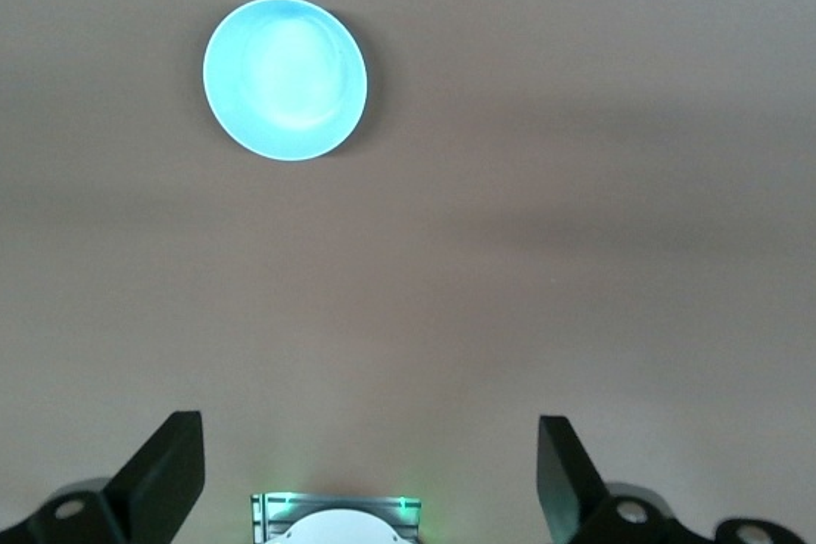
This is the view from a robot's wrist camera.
Measured from the fingertips, the blue bowl at (285, 81) is 36 cm away.
